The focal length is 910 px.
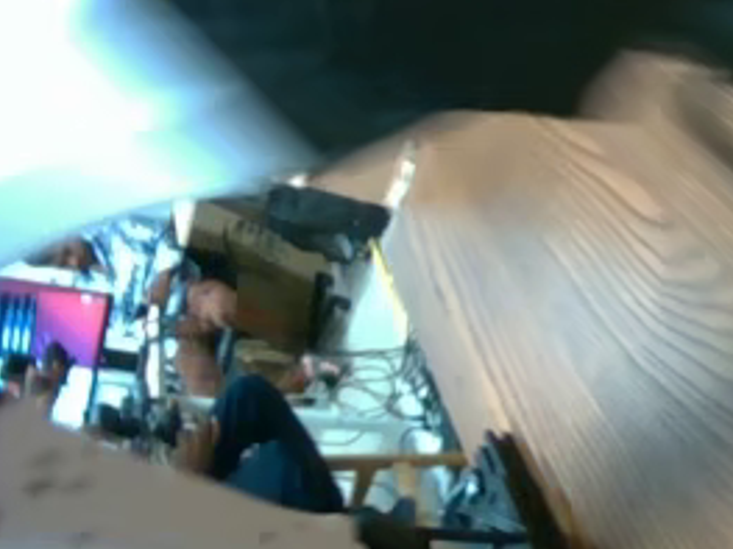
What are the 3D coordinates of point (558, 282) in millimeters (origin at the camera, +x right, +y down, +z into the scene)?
(133, 5, 618)

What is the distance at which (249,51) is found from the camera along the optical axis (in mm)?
142

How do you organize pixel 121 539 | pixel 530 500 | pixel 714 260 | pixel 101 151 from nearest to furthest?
1. pixel 101 151
2. pixel 121 539
3. pixel 714 260
4. pixel 530 500

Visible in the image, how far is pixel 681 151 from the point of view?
1.669 feet

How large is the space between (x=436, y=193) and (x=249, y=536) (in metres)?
0.547

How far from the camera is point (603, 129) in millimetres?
603

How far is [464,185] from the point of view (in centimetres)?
82.5

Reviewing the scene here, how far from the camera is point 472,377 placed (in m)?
0.724

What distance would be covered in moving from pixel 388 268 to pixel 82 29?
833mm

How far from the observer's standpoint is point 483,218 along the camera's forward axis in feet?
2.515

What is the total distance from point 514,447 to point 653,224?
0.197 metres

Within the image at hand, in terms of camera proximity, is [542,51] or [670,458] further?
[670,458]

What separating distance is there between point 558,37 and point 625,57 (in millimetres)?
11

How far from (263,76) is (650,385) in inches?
15.63

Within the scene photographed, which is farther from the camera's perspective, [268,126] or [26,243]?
[26,243]

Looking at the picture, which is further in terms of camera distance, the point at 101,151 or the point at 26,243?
the point at 26,243

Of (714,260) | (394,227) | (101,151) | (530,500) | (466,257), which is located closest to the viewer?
(101,151)

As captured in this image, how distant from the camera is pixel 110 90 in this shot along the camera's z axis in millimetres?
154

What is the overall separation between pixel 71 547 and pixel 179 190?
20.8 centimetres

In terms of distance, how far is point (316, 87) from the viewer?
144 mm

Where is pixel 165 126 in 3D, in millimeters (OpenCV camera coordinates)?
(-31, -23, 157)

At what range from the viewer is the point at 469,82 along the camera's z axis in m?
0.141

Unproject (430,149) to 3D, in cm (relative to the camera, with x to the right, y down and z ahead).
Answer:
(6.8, -12.6, 93.8)
